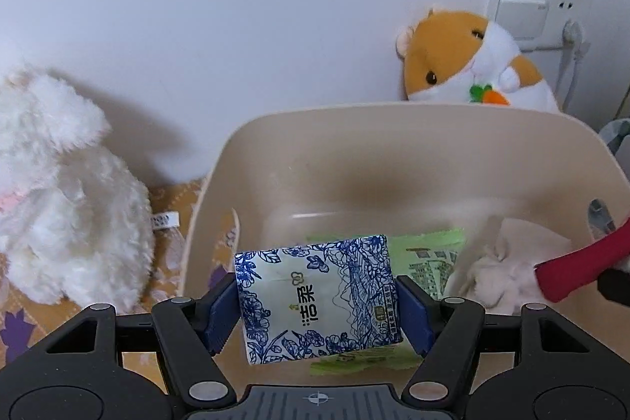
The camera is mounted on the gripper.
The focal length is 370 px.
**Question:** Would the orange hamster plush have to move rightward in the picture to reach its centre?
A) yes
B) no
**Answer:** B

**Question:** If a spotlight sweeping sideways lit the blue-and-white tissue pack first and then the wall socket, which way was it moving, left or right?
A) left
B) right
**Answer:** B

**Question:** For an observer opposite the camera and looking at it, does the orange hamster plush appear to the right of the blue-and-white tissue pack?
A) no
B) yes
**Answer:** A

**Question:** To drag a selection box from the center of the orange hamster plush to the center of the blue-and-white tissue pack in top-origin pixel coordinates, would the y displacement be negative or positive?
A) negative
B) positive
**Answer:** B

